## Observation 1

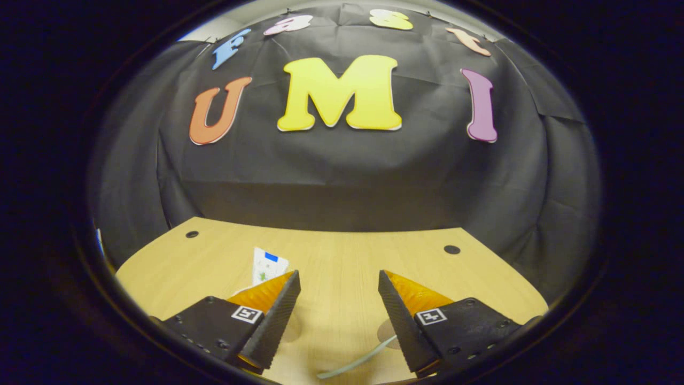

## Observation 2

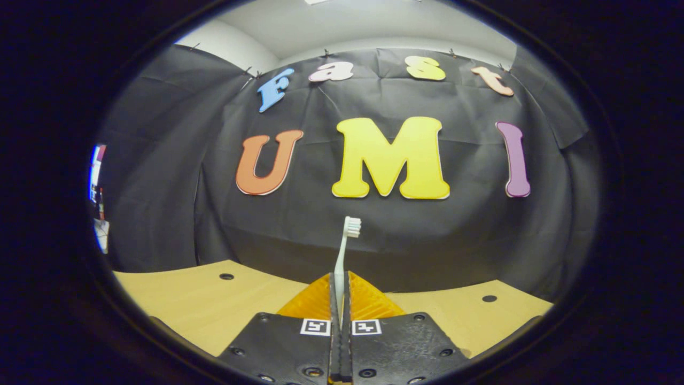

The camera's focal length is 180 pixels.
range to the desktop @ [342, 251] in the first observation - 17.4 inches
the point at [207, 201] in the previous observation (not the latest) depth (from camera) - 21.4 inches
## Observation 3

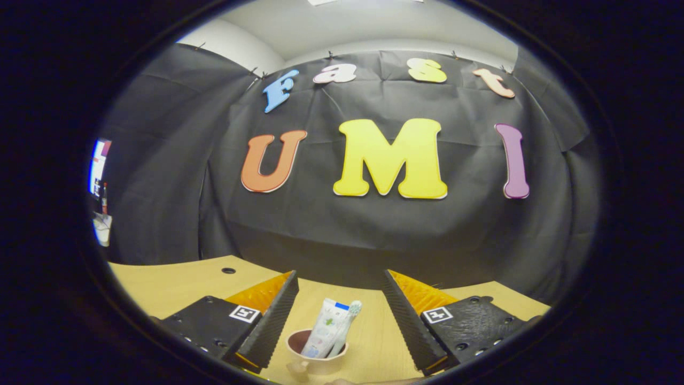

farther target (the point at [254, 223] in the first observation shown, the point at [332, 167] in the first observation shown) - the point at [254, 223] in the first observation shown
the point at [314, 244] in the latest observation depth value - 21.2 inches
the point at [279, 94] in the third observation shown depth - 31.8 inches
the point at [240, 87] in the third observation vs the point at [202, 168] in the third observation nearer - the point at [202, 168] in the third observation
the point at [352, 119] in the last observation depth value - 24.3 inches
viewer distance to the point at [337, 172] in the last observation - 23.1 inches
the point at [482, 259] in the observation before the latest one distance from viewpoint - 15.2 inches
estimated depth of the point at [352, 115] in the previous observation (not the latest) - 23.4 inches
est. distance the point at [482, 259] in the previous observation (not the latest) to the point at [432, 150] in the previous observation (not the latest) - 17.6 inches
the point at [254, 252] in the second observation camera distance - 22.9 inches
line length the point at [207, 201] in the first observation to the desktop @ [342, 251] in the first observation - 23.2 inches
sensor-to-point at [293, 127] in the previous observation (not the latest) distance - 26.3 inches
